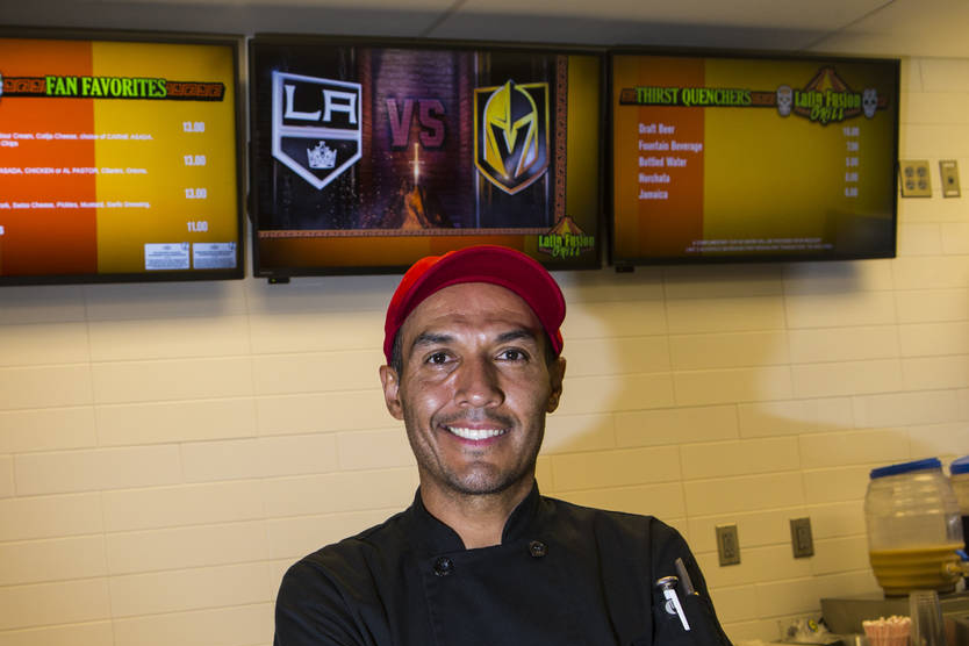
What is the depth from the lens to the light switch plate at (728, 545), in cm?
349.6
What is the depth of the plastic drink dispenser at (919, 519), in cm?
334.2
